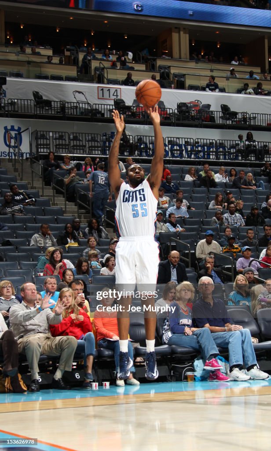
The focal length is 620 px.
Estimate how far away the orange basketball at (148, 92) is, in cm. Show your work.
Opposite edges: (147, 79), (147, 109)
Real size ≈ 29.9 cm
Size in the image = 109 - 79 = 30 px
Distance from the camera = focal length · real size / size in the image = 620 · 29.9 / 30 = 617.9 cm
